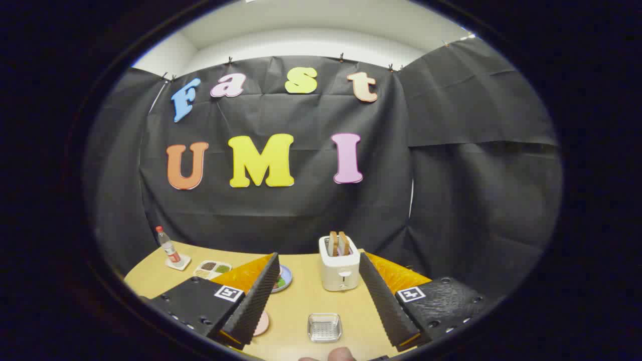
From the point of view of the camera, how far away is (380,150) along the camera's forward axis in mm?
901

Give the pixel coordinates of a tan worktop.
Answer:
[301,306]

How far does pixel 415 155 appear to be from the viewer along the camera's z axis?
86.2 centimetres

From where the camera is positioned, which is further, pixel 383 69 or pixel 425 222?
pixel 383 69

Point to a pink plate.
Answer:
(262, 323)

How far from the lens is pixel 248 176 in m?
0.781

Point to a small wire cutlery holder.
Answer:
[324,327]

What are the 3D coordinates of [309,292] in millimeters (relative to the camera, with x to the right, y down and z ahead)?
(-57, 435, 436)

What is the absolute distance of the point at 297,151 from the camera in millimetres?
841

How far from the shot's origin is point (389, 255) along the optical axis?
0.927 metres

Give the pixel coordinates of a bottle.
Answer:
(167, 246)

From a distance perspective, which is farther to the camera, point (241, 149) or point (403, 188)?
point (403, 188)

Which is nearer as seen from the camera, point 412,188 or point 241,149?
point 241,149

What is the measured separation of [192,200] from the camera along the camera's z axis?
2.251 feet

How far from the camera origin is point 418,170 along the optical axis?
0.840 metres

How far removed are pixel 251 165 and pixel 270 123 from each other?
0.948ft

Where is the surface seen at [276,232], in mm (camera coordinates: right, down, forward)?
(-264, 303, 807)

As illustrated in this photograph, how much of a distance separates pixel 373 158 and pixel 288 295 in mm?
890

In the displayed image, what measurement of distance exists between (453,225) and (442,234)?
0.089 m

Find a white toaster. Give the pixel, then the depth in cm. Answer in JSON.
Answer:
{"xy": [339, 271], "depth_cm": 39.9}

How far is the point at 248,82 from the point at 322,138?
2.218 ft

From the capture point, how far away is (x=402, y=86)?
872mm
